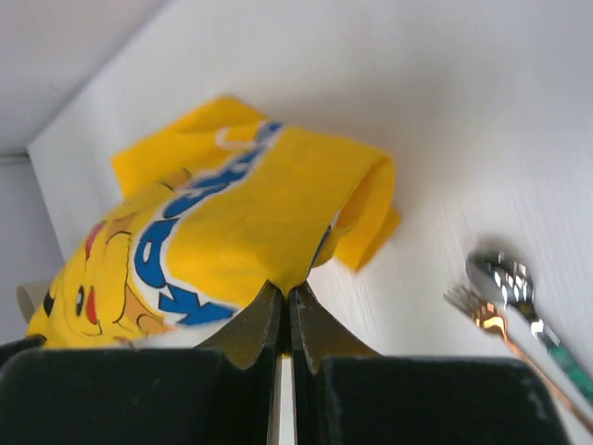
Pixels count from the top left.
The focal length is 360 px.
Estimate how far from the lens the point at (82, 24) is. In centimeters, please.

Estimated at 45.0 cm.

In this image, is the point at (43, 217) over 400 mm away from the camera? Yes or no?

Yes

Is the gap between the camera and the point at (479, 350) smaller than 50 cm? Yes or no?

Yes

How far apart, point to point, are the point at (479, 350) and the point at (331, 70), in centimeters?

approx 31.2 cm

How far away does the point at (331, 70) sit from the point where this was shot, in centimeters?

Close to 37.5 cm.

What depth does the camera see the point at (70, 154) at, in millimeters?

Roughly 742 mm.

